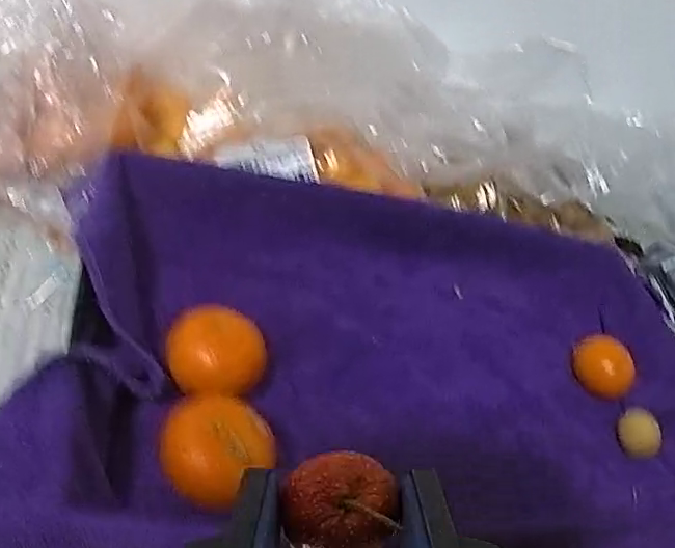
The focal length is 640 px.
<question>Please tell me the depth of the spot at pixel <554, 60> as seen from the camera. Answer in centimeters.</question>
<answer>approximately 37.5 cm</answer>
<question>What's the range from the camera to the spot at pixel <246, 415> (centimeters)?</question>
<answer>approximately 21.7 cm</answer>
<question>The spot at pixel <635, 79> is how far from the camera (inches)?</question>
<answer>approximately 18.9 in</answer>
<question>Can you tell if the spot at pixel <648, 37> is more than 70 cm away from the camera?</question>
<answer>no</answer>
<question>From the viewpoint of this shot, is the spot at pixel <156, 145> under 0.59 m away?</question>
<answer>yes</answer>
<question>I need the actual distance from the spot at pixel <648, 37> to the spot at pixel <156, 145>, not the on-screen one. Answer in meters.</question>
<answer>approximately 0.391 m</answer>
